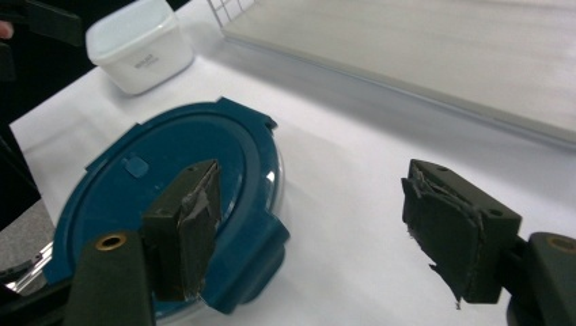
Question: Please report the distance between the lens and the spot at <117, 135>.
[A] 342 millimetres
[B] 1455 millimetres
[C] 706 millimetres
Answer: [A]

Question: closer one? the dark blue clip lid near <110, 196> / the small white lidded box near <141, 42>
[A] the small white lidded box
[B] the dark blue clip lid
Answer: [B]

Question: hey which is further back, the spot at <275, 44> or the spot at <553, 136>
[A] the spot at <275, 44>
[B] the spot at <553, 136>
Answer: [A]

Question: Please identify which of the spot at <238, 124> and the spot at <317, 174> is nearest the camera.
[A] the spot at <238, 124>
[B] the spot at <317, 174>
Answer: [A]

